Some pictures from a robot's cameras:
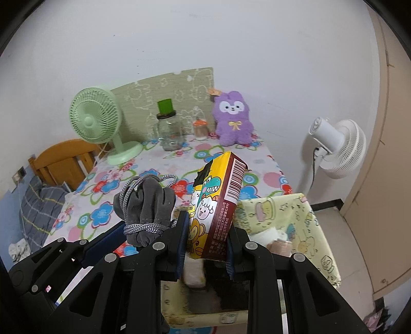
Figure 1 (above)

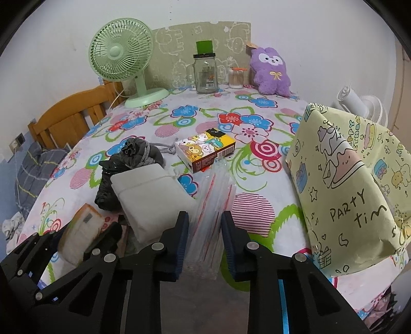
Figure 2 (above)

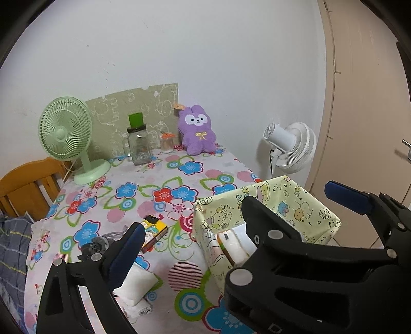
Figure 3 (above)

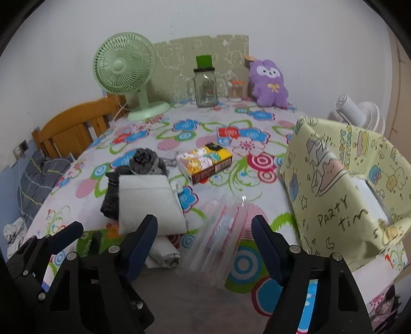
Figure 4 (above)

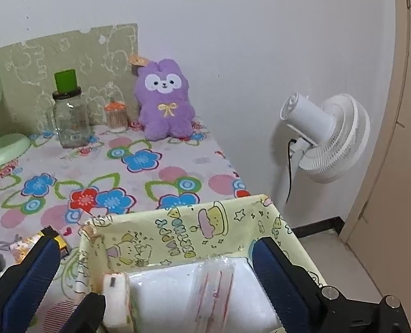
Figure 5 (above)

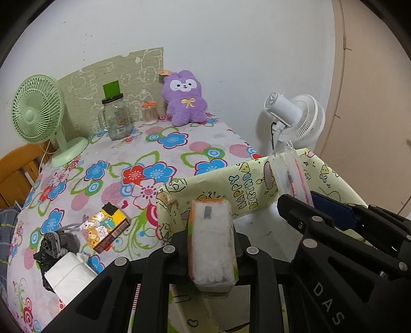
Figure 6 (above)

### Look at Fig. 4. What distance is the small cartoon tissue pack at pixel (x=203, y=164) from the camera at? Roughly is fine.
Around 221 mm

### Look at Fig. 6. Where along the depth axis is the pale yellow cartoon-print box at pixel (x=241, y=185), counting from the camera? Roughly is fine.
Around 165 mm

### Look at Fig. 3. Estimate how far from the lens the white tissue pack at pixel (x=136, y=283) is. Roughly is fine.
Around 184 mm

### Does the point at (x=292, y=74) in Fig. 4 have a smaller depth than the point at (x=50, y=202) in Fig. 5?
No

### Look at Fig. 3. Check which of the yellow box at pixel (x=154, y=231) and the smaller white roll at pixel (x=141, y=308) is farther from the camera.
The yellow box

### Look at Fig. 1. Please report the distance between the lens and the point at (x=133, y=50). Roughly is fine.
Around 445 mm

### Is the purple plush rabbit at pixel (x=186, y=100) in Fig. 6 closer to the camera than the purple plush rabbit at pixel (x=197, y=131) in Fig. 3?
Yes

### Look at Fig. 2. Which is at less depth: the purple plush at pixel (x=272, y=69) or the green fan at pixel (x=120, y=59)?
The green fan

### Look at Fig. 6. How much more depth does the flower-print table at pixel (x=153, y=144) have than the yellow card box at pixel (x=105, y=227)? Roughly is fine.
Around 218 mm

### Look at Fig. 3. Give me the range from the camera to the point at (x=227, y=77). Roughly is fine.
Around 619 mm

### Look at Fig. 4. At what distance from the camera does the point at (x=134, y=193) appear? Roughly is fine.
Around 167 mm

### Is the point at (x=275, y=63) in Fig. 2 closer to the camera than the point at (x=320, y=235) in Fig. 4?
No

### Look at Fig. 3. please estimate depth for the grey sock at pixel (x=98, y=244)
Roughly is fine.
Around 207 mm

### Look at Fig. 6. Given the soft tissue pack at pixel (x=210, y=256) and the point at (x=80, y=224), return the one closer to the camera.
The soft tissue pack at pixel (x=210, y=256)

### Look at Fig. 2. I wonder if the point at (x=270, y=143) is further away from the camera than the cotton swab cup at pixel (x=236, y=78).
No

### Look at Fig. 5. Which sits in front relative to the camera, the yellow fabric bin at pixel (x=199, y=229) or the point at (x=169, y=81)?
The yellow fabric bin at pixel (x=199, y=229)

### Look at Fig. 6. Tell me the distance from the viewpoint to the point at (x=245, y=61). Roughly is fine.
Around 529 mm

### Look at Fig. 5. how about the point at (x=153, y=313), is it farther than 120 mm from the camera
Yes

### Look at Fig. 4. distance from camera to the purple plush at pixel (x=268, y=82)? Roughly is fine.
Around 446 mm

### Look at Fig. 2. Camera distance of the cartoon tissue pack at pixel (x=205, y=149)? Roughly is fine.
Around 207 mm

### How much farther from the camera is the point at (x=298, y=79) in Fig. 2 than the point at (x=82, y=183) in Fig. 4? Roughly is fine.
245 mm

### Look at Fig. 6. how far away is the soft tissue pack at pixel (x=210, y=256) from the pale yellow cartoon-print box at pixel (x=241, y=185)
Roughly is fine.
Around 107 mm

